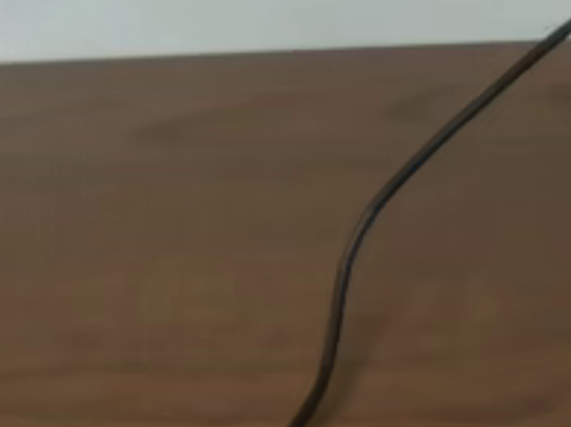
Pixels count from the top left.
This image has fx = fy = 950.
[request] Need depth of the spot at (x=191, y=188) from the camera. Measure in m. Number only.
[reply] 0.490
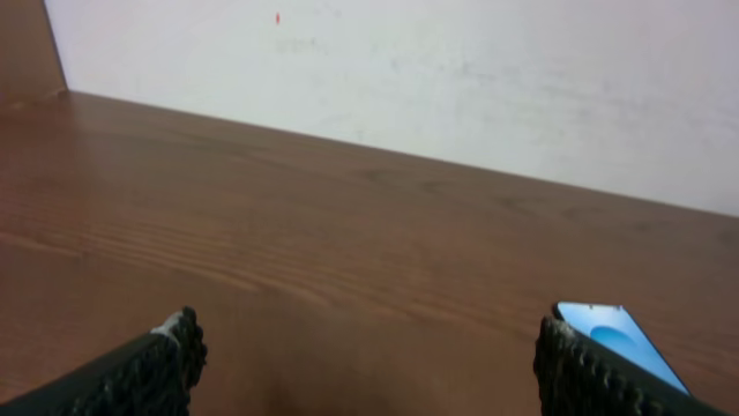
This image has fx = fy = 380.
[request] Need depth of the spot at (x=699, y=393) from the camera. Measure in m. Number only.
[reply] 0.301
